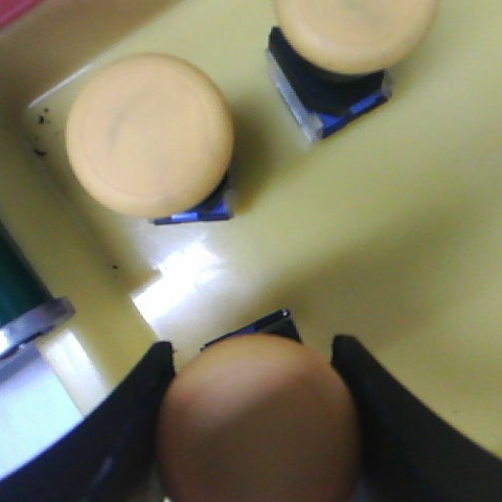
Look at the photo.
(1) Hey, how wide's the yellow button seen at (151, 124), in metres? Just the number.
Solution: 0.038
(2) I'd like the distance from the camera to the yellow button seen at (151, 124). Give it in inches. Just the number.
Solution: 4.6
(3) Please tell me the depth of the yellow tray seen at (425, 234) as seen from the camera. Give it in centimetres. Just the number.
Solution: 18.8
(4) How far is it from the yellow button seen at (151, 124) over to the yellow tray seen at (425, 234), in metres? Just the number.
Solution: 0.114
